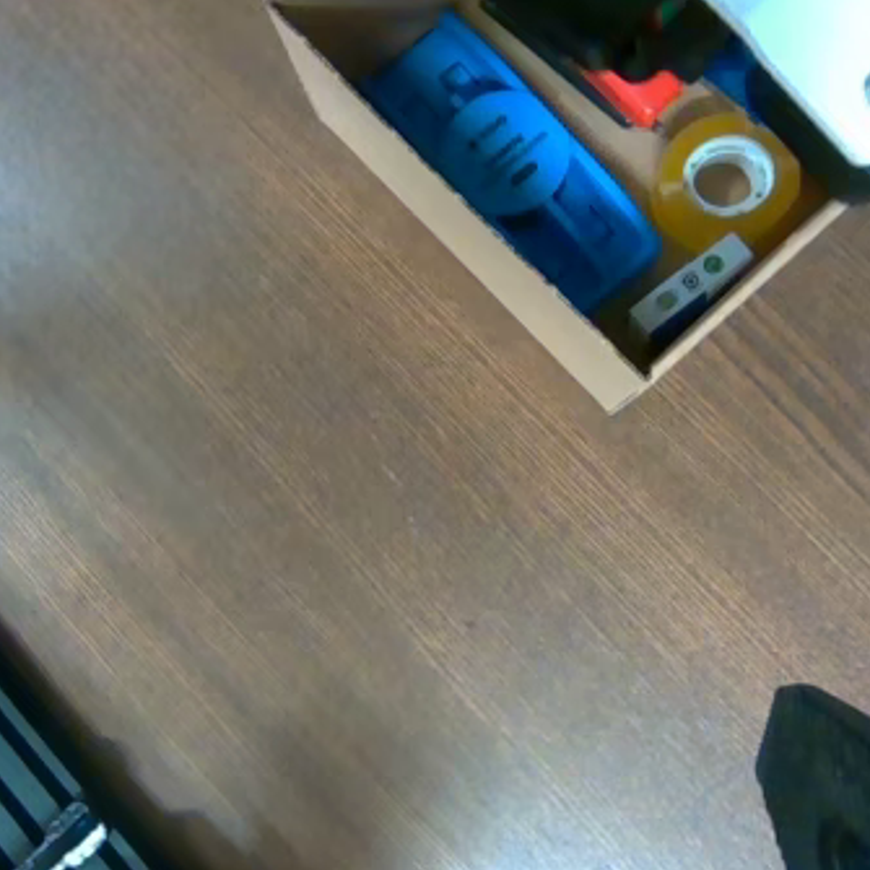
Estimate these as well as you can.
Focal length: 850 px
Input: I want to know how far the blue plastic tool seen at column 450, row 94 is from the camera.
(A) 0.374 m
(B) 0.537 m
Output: (A)
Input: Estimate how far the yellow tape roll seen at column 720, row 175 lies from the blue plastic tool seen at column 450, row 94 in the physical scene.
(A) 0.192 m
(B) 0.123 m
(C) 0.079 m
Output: (B)
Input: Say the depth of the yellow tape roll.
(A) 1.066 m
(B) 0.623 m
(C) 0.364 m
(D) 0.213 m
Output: (C)
